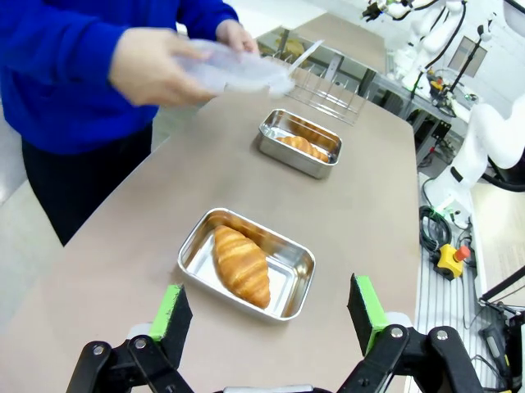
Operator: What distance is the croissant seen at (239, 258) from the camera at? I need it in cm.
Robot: About 43 cm
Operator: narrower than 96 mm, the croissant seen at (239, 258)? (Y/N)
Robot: Y
